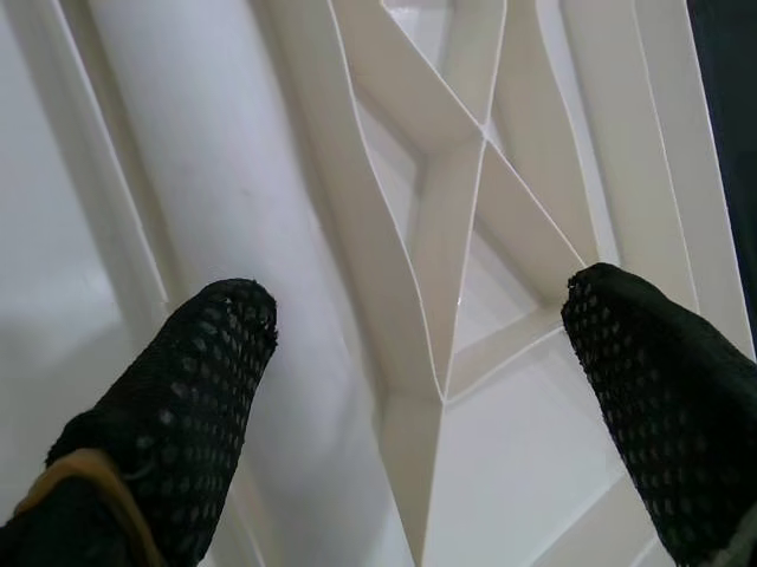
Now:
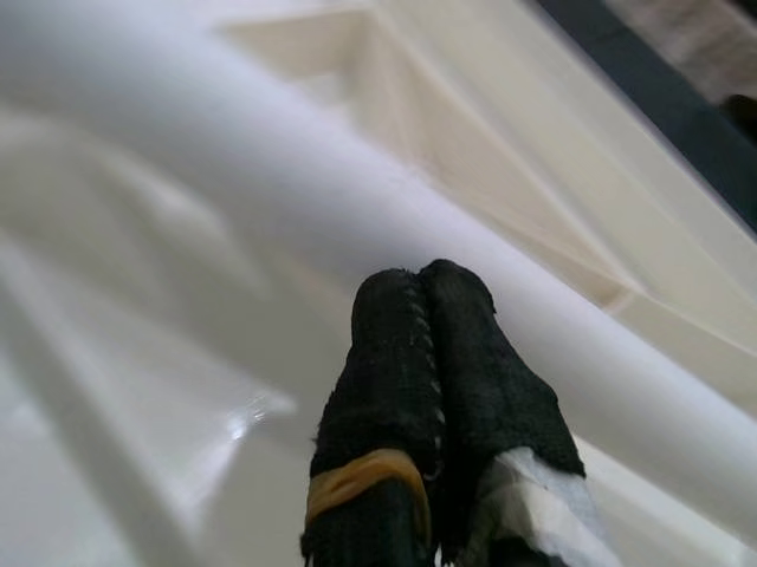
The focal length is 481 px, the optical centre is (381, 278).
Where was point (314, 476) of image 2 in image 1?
on the gripper
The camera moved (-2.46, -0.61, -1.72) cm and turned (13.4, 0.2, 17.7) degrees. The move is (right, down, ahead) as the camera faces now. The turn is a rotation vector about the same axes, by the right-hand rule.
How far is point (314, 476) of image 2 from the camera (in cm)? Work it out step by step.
Same point in image 1: it moves with the camera, so can't triangulate
Depth ≈ 5.8 cm
